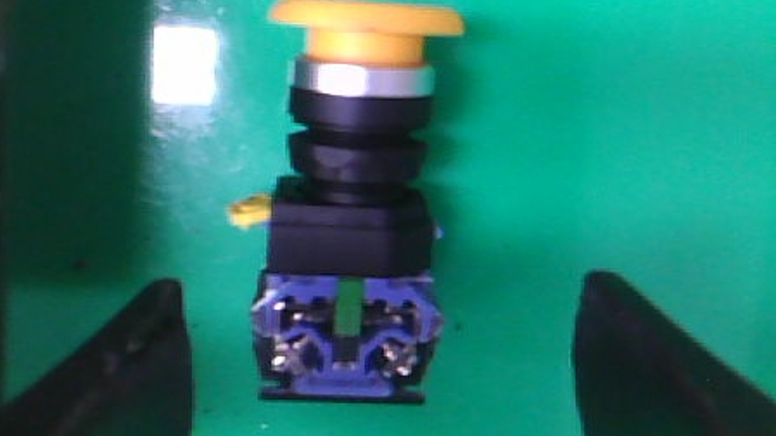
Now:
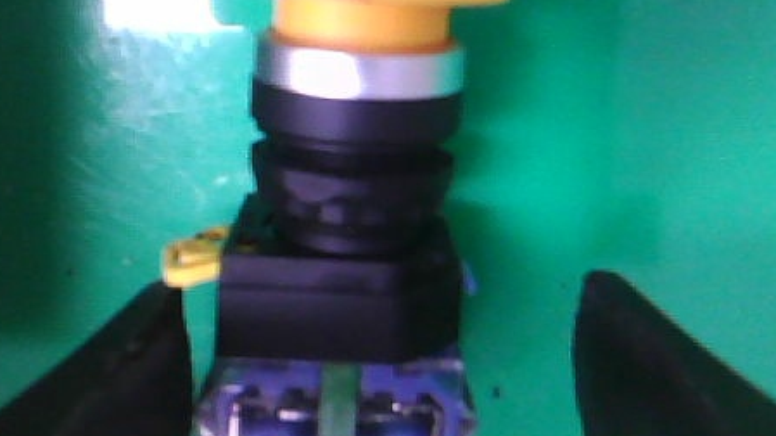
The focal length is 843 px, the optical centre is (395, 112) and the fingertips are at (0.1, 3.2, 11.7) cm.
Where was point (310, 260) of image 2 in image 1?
[331, 207]
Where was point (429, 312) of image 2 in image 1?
[416, 246]
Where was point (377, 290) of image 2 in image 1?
[377, 226]
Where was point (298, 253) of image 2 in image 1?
[322, 203]
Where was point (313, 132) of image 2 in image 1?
[335, 120]
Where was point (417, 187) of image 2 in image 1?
[404, 158]
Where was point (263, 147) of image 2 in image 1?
[297, 135]
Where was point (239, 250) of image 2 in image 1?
[283, 201]
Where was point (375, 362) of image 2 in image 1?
[374, 277]
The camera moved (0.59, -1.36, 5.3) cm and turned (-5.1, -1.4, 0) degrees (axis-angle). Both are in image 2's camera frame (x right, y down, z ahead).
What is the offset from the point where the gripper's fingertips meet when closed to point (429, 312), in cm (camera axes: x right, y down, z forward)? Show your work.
Match in image 1: (416, 246)
Lens distortion: small
With the camera's turn undone = (416, 246) rotated by (5.1, 1.4, 0) degrees = (436, 170)
Shift in y = 170 - 312 = -142 px
Pixels from centre = 170 - 112 = 58 px
Depth = (focal length * move down - pixels from centre * move ahead) / shift = (843 * (-1.36) - 58 * 5.3) / (-142) = (-1146.48 - 307.4) / (-142) = -1453.88 / (-142) = 10.2 cm
Right of the camera = (x - centre x) * depth / focal length = (429 - 395) * 10.2 / 843 = 0.4 cm
Down from the camera = (y - centre y) * depth / focal length = (312 - 112) * 10.2 / 843 = 2.4 cm
Offset = (right, down, depth) - fingertips = (0.4, 2.4, 10.2) - (0.1, 3.2, 11.7) = (0.3, -0.8, -1.5) cm
Would closing now pinch that exact spot? maybe
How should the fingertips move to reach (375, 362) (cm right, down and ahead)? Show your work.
Match in image 1: (374, 277)
Lens distortion: small
With the camera's turn undone = (374, 277) rotated by (5.1, 1.4, 0) degrees = (395, 200)
Shift in y = 200 - 362 = -162 px
Pixels from centre = 200 - 112 = 88 px
Depth = (focal length * move down - pixels from centre * move ahead) / shift = (843 * (-1.36) - 88 * 5.3) / (-162) = (-1146.48 - 466.4) / (-162) = -1612.88 / (-162) = 10.0 cm
Right of the camera = (x - centre x) * depth / focal length = (375 - 395) * 10.0 / 843 = -0.2 cm
Down from the camera = (y - centre y) * depth / focal length = (362 - 112) * 10.0 / 843 = 3.0 cm
Offset = (right, down, depth) - fingertips = (-0.2, 3.0, 10.0) - (0.1, 3.2, 11.7) = (-0.3, -0.2, -1.7) cm
Would closing now pinch that exact spot? yes
